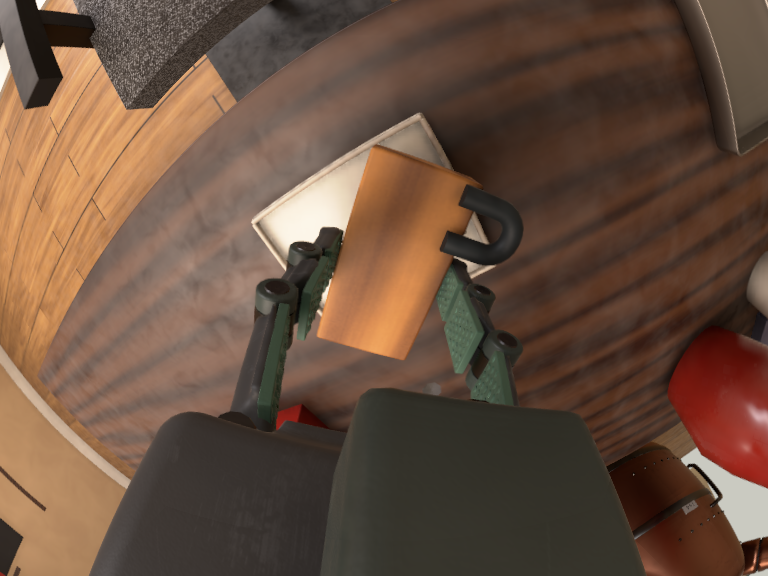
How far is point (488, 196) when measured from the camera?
149 millimetres

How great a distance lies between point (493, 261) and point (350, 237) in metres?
0.076

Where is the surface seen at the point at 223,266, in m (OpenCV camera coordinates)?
(-0.146, -0.020, 0.269)

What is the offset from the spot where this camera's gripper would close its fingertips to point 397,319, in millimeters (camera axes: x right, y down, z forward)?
(5, 25, 19)

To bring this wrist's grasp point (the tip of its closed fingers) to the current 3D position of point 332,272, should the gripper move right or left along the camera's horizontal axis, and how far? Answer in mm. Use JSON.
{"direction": "left", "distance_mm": 31}

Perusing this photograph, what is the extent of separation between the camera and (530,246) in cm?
25.4

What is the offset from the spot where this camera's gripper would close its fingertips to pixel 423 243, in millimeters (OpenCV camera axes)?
(17, -17, -5)

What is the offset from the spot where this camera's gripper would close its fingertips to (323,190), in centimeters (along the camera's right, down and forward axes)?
(-4.7, -6.4, 5.0)

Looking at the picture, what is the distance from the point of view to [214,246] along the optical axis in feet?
0.850

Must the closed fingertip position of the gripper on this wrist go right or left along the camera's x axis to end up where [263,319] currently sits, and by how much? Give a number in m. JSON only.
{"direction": "left", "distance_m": 0.045}

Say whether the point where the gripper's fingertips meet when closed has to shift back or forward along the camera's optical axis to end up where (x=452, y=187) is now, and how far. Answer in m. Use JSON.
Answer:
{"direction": "back", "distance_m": 0.019}

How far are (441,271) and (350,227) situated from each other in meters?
0.055

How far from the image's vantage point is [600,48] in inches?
6.56

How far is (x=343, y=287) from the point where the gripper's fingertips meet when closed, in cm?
2.8

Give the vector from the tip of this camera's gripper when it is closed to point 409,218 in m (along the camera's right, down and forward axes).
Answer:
(0.010, -0.029, -0.011)

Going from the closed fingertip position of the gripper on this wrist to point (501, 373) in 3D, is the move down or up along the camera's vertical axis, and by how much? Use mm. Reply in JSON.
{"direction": "down", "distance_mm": 35}

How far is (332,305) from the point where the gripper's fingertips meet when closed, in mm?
40

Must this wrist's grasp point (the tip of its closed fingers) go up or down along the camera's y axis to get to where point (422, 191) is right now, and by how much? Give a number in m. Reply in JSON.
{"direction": "up", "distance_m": 0.042}

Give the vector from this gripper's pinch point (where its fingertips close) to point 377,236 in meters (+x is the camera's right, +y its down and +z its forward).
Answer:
(-0.007, -0.021, -0.006)

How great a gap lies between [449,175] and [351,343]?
116 millimetres
